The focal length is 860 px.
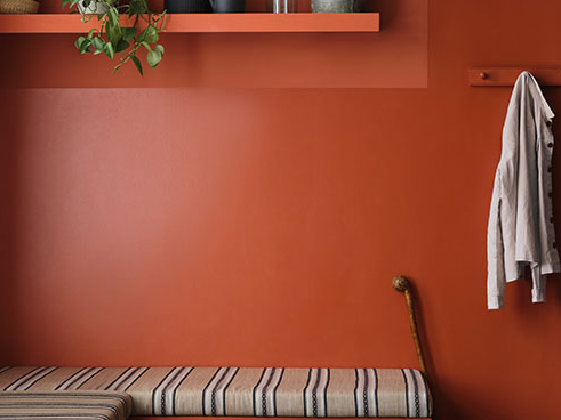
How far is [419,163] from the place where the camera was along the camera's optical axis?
314 centimetres

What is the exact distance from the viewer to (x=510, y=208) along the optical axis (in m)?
2.99

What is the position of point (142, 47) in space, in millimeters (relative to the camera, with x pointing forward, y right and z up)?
(3121, -505, 595)

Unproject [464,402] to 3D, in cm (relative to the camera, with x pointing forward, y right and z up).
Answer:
(314, 67, -70)

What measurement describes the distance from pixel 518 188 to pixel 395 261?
506mm

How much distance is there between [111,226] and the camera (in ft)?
10.5

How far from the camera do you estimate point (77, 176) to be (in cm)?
319

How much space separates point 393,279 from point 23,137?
1473mm

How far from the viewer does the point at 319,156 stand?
10.3 ft

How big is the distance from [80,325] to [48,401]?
1.63ft

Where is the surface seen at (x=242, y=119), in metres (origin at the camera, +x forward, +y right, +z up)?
(3.16, -0.14, 0.34)

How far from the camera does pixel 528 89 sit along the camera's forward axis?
3030mm

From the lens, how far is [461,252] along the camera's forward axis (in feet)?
10.3

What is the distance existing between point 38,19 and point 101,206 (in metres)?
0.71

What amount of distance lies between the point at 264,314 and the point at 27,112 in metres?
1.16

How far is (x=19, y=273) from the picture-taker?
3207 millimetres

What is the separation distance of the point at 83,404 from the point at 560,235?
176 centimetres

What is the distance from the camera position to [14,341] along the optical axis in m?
3.21
